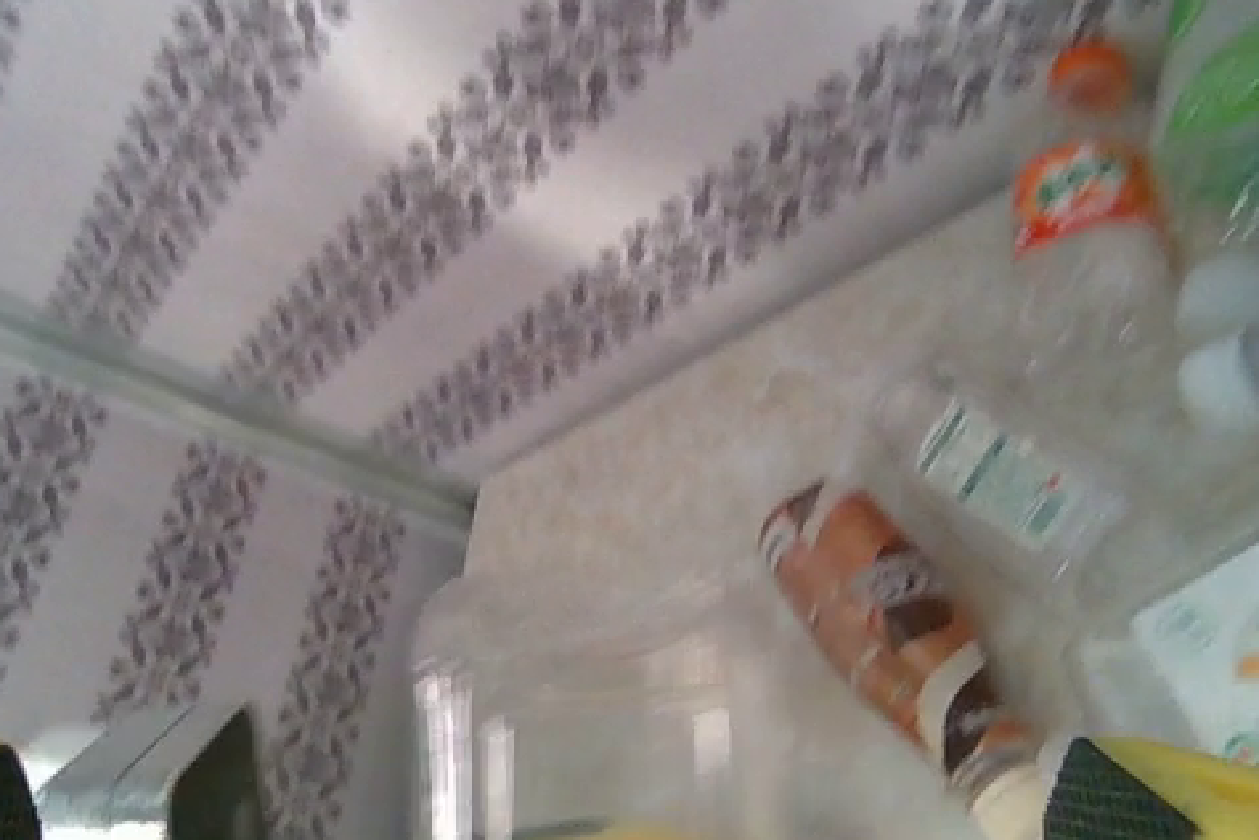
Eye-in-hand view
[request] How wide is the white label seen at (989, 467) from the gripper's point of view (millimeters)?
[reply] 32 mm.
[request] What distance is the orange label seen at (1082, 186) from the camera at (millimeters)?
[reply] 400 mm.
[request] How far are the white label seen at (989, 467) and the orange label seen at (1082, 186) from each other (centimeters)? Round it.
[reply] 12 cm.
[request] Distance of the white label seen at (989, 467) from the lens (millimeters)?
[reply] 381 mm.
